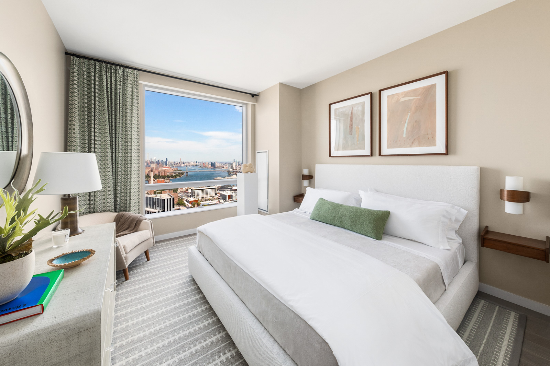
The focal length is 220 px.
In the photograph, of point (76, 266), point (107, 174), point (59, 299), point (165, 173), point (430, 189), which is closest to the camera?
point (59, 299)

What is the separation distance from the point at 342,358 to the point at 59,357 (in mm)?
1062

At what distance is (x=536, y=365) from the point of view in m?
1.41

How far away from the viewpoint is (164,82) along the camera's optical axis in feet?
11.3

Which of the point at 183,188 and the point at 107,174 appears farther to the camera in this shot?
the point at 183,188

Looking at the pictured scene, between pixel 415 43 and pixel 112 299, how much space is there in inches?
150

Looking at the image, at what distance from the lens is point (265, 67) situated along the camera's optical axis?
3.18m

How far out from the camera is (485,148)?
2.11 meters

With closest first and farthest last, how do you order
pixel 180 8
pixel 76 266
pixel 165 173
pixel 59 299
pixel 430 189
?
pixel 59 299 → pixel 76 266 → pixel 180 8 → pixel 430 189 → pixel 165 173

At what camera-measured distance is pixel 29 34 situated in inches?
66.7

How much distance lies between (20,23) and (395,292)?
3021mm

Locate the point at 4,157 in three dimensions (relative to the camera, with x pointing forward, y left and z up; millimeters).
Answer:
(1280, 1573, 146)

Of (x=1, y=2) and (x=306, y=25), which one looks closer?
(x=1, y=2)

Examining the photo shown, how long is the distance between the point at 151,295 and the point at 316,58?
3.35 m

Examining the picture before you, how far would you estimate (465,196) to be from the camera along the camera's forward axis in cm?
214

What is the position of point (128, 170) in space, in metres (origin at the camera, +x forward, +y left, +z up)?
(3.15, 2.09, 0.18)

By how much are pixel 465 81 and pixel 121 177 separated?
14.0ft

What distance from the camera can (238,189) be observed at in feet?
13.1

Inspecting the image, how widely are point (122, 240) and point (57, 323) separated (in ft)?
5.96

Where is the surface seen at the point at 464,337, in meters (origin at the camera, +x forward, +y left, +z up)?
(1.62, -1.39, -1.14)

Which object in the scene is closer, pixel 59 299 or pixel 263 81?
pixel 59 299

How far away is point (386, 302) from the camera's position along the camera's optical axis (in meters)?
1.09

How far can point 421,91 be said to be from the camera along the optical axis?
2.48m
